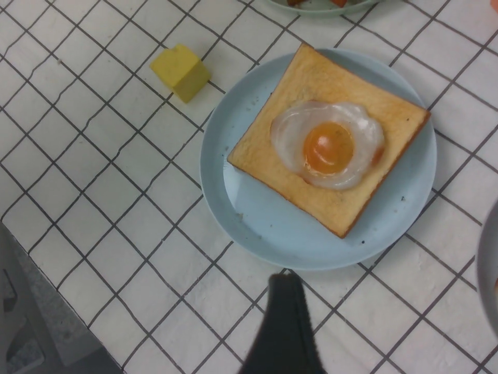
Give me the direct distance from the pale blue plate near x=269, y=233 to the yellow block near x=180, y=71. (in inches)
6.5 inches
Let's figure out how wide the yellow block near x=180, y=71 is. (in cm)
4.8 centimetres
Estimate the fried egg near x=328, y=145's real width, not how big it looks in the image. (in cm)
8.6 centimetres
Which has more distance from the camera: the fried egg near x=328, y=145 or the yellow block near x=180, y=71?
The yellow block
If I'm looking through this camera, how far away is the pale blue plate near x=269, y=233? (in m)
0.392 metres
